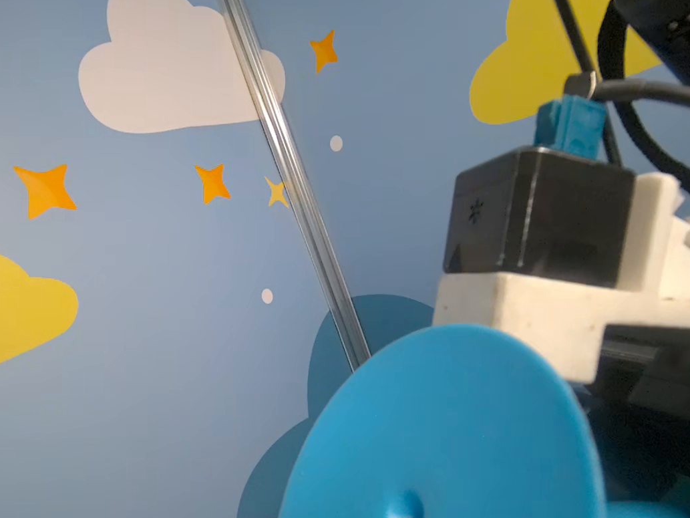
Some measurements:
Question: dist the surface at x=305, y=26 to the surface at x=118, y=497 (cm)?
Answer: About 71.4 centimetres.

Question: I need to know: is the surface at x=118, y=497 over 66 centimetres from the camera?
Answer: No.

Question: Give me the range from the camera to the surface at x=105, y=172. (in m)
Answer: About 0.577 metres.

